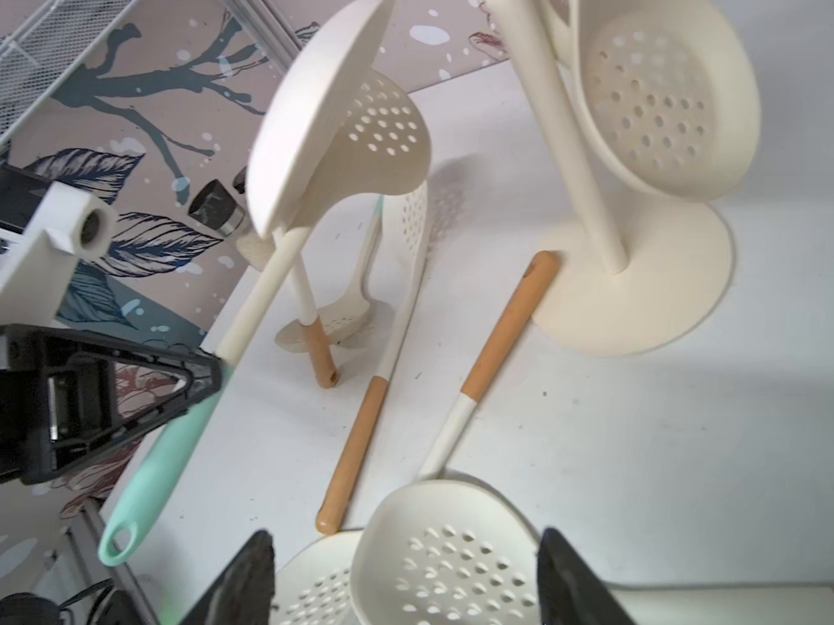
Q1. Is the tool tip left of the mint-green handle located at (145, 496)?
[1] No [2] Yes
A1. [1] No

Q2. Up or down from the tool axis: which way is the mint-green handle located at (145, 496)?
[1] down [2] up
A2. [1] down

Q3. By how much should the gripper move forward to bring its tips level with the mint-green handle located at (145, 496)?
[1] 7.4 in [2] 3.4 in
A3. [2] 3.4 in

